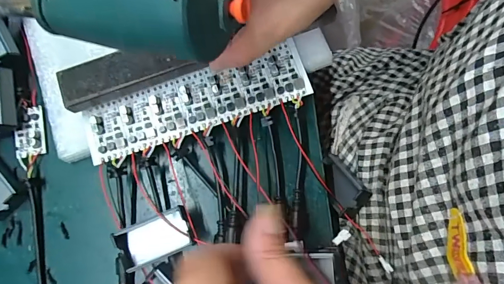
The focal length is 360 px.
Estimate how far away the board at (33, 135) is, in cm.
28.4
